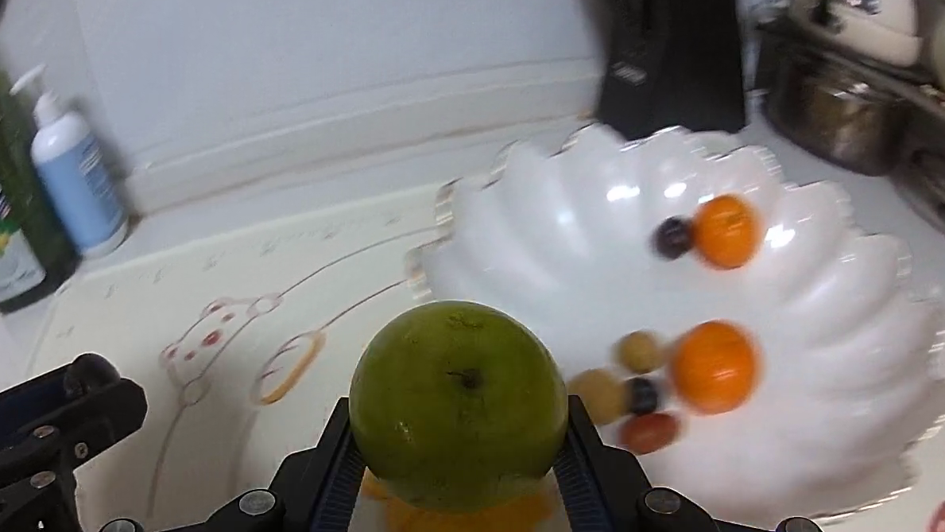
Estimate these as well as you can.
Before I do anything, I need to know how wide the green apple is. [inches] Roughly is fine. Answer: 2 inches.
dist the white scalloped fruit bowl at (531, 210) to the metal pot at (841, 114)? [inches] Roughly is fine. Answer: 16 inches.
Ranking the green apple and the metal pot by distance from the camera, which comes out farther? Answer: The metal pot.
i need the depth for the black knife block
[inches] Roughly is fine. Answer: 14 inches.
